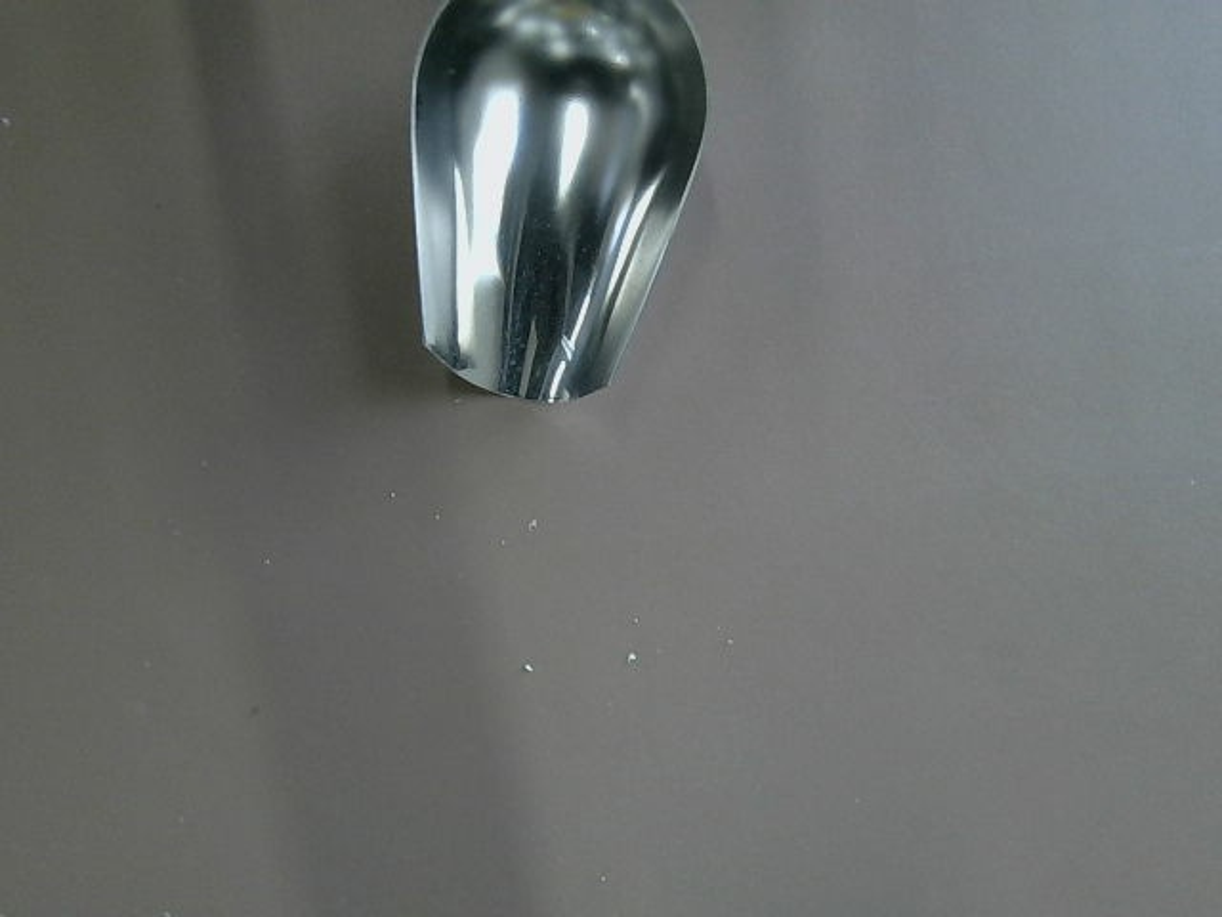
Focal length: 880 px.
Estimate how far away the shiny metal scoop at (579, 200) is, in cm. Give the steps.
Real span ≈ 8.8 cm
Opposite edges: (417, 200), (682, 200)
Apparent span = 682 − 417 = 265 px
Depth = focal length × real span ÷ apparent span = 880 × 8.8 ÷ 265 = 29.2 cm
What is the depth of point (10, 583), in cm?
33.4
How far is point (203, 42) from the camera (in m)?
0.322
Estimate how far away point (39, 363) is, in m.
0.329
